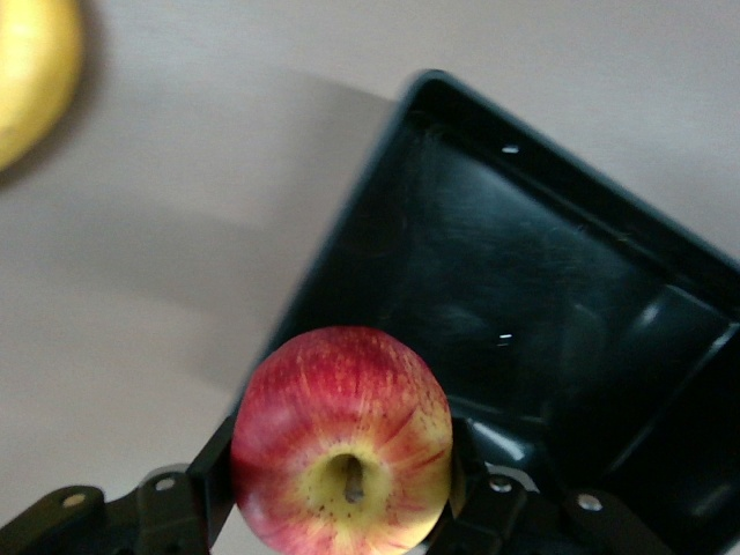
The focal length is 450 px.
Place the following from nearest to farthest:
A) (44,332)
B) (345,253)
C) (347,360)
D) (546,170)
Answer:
(347,360) → (546,170) → (345,253) → (44,332)

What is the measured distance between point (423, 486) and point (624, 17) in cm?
31.0

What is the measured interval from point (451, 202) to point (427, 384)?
0.668 ft

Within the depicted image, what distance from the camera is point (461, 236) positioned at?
1.060 ft

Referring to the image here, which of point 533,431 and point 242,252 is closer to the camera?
point 242,252

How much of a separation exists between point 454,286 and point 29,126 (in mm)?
300

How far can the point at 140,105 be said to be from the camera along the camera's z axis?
0.299 metres

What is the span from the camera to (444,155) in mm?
306

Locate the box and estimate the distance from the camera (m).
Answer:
[555,288], 0.335 m

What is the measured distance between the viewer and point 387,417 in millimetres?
121

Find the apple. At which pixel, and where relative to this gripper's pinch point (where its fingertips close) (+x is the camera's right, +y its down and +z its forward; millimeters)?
[340, 439], offset (1, -20, -45)

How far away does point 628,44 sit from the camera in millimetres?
286

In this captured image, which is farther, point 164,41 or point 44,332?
point 44,332

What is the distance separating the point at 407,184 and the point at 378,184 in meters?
0.020

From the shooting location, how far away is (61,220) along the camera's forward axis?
1.059 ft

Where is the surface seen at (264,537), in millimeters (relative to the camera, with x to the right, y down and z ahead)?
(-31, 72, 126)

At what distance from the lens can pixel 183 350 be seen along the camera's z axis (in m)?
0.355

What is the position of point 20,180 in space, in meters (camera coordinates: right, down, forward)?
(-0.250, -0.072, 0.314)

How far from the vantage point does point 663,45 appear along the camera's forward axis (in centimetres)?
28.6
